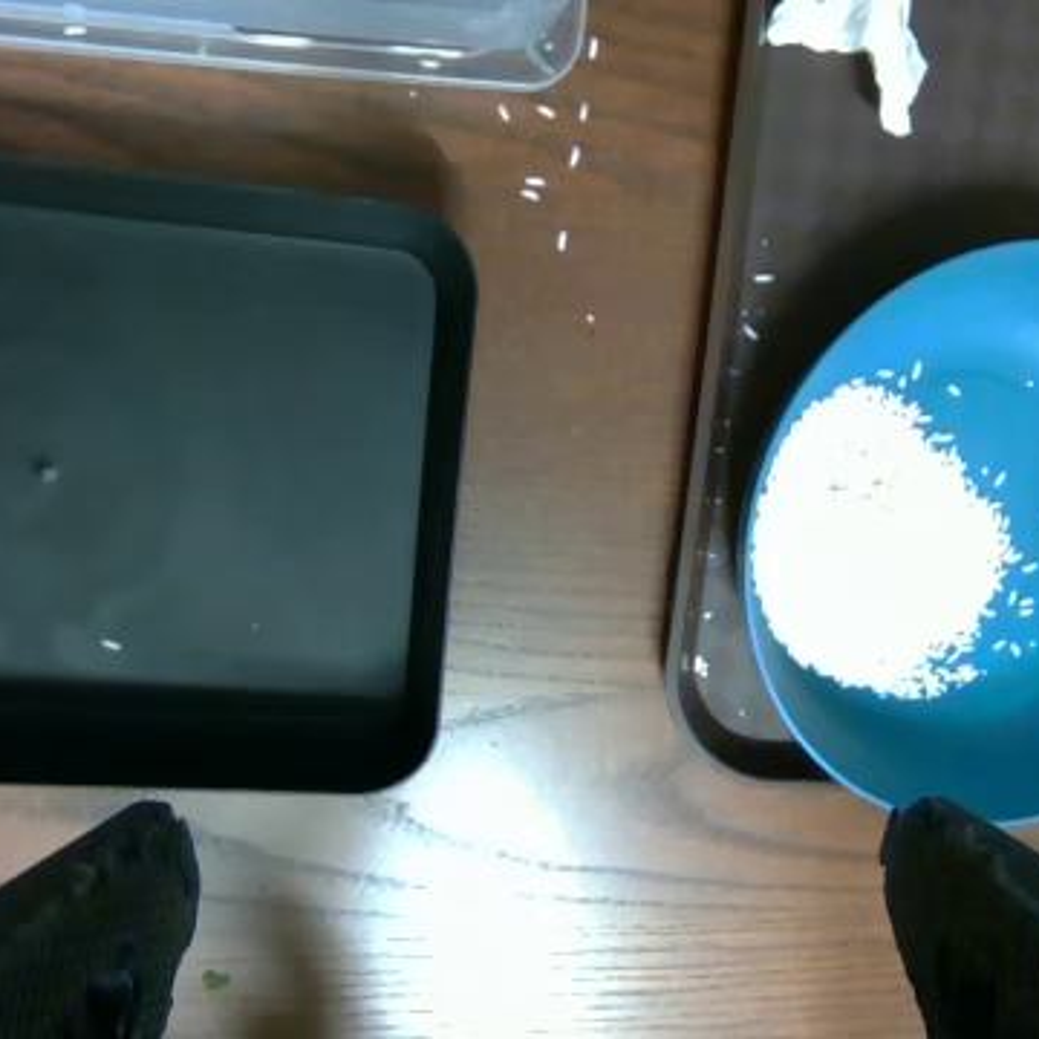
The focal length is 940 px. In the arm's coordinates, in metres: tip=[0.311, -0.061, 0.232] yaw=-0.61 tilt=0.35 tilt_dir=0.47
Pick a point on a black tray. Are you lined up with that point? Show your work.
Black tray: at (36, 408)
Going straight down, the gripper lands at: (416, 519)
Offset right in the picture ≈ -0.121 m
Offset up in the picture ≈ 0.037 m
Picture right, in the arm's axes = (cos(yaw), sin(yaw)) = (cos(-0.61), sin(-0.61)) = (0.820, -0.573)
Picture up, in the arm's axes = (-sin(yaw), cos(yaw)) = (0.573, 0.820)
Move = offset right × picture right + offset up × picture up = -0.121 × (0.820, -0.573) + 0.037 × (0.573, 0.820) = (-0.078, 0.100) m
Goal = tip + move = (0.311, -0.061) + (-0.078, 0.100) = (0.233, 0.039) m
Length of the move = √((-0.078)² + 0.100²) = 0.127 m
Lined up (within 0.02 m)? 0.127 ≥ 0.02, so no
